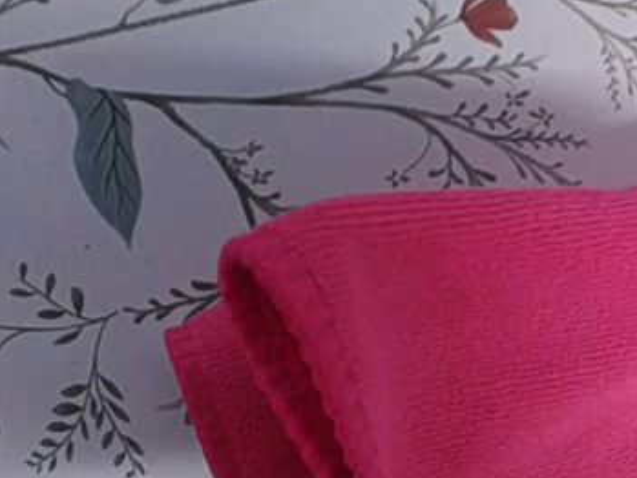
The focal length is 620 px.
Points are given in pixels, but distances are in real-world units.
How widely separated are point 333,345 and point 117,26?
98mm

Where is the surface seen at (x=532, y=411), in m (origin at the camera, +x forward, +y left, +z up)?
(0.108, -0.039, -0.032)

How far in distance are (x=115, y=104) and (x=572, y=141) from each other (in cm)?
11.0

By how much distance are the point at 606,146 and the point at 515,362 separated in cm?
7.1

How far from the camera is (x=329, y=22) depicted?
142 millimetres

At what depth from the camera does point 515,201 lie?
11.0cm

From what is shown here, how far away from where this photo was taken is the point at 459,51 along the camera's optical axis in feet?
0.472

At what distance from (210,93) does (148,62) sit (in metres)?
0.017

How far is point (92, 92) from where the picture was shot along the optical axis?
13.7cm

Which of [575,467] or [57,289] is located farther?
[57,289]

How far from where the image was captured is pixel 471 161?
0.142 meters

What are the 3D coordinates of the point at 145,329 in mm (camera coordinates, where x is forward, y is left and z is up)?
(134, 39, -20)

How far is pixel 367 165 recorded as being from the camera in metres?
0.140

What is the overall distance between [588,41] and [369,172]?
70mm

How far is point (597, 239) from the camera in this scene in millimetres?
111

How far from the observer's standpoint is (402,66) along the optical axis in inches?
5.61

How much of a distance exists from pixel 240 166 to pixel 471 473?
0.266 ft

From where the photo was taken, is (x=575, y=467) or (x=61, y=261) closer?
(x=575, y=467)

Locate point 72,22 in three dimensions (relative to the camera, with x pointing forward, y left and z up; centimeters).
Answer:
(13.7, 6.0, 5.2)

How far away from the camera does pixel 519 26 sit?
0.146m

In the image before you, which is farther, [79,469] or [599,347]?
[79,469]
